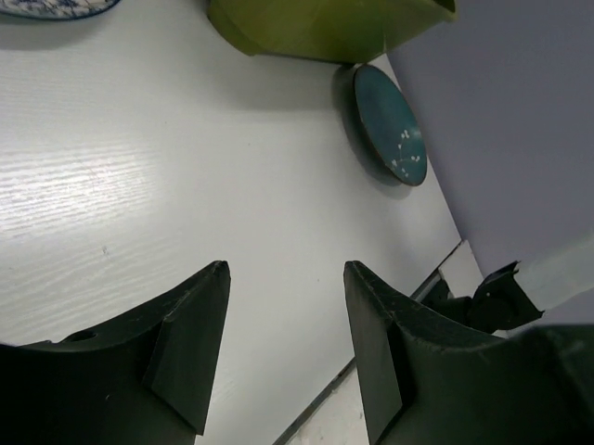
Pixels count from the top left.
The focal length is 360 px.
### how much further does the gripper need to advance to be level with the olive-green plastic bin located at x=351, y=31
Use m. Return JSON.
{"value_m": 0.374}

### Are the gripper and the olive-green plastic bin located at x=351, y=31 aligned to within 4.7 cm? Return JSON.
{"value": false}

